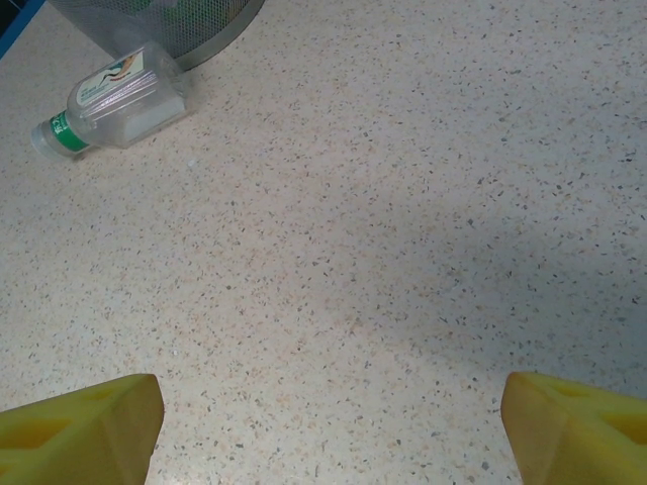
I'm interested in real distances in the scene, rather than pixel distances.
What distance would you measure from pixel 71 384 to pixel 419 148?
33.1cm

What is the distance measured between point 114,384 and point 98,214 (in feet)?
1.157

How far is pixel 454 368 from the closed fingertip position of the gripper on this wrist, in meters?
0.162

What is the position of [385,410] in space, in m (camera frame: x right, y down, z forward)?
(0.036, 0.098, 0.235)

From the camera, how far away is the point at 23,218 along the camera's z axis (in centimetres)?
41.8

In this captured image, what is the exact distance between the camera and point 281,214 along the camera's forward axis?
31.3 centimetres

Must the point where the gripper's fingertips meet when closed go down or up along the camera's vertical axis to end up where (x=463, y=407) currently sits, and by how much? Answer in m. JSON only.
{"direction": "down", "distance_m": 0.057}

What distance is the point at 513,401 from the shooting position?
0.089 m

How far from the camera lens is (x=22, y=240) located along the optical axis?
1.326 ft

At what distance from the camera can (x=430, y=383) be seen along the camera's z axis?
23.3cm

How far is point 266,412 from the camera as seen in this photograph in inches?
10.12

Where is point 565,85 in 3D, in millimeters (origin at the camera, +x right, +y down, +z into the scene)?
(171, -115, 278)

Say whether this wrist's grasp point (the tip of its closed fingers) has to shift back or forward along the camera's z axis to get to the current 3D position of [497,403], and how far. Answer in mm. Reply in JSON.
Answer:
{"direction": "forward", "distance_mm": 125}

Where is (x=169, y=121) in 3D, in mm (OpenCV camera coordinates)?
(-156, -125, 394)

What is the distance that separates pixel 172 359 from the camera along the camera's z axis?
29.4 centimetres

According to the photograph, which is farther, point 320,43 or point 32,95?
point 32,95

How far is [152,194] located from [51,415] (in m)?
0.330

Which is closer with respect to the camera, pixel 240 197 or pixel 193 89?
pixel 240 197

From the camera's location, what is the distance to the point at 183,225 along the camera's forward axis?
0.341 metres

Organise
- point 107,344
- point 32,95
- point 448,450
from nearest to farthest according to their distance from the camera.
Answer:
point 448,450, point 107,344, point 32,95

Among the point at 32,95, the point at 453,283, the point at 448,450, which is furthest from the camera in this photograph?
the point at 32,95

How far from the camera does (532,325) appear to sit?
22.7cm

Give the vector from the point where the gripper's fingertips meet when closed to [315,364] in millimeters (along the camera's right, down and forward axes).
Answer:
(-7, 42, 166)

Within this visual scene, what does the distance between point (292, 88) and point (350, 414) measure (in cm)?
28.1

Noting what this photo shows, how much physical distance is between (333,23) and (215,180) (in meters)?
0.191

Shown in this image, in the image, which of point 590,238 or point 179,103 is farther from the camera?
point 179,103

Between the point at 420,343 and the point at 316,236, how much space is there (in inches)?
4.18
